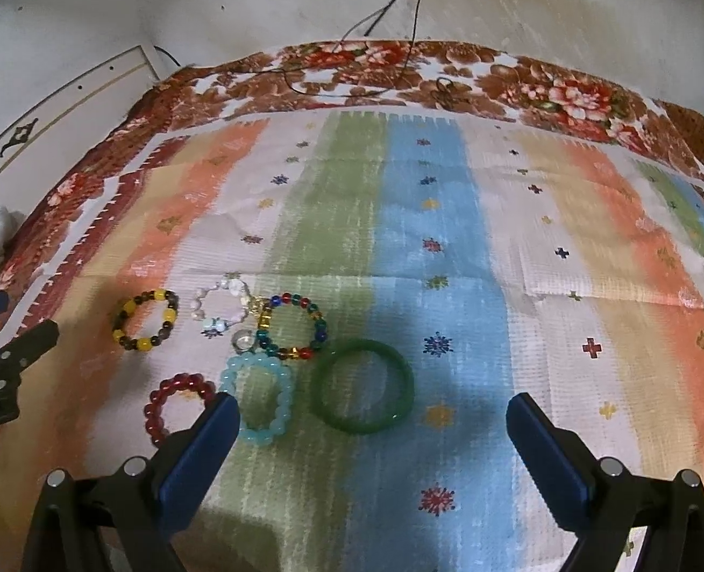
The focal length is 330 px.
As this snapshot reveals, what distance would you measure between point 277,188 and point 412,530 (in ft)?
1.29

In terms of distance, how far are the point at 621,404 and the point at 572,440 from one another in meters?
0.20

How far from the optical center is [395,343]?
0.830ft

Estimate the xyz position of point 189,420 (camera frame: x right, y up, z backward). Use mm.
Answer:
(-126, -100, -215)

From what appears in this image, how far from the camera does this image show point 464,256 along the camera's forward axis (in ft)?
1.01

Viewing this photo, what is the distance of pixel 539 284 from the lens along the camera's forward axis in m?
0.28

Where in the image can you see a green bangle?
(362,386)

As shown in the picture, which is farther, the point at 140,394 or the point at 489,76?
the point at 489,76

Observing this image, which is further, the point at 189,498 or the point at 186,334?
the point at 186,334

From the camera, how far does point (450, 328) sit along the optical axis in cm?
25.6

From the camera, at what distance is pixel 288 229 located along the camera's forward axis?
0.35m

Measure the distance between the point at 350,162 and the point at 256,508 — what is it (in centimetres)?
41.6

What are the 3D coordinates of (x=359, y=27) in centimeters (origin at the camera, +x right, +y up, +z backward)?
(0.6, 76.5, -75.6)

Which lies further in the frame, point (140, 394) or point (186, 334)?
point (186, 334)

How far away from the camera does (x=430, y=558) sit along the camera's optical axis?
0.14m

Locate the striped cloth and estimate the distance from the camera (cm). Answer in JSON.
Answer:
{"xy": [537, 292], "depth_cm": 27.2}

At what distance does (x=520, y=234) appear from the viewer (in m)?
0.32

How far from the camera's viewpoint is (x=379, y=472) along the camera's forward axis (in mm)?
188

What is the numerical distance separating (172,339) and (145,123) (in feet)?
2.47
